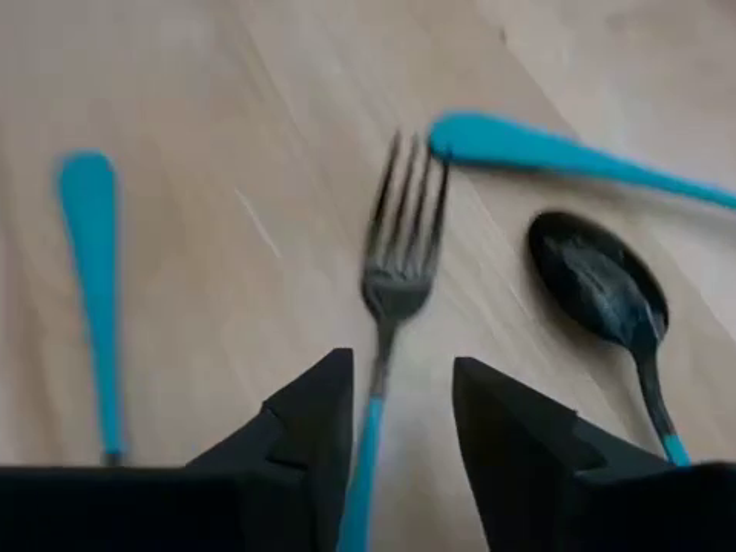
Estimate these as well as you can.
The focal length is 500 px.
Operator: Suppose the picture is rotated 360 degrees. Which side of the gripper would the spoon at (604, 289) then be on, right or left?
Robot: right
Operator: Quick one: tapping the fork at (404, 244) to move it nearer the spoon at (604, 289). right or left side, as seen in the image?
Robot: left
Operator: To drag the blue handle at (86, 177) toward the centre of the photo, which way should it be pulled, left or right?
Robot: right
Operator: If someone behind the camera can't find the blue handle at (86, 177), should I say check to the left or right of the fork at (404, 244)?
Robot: left
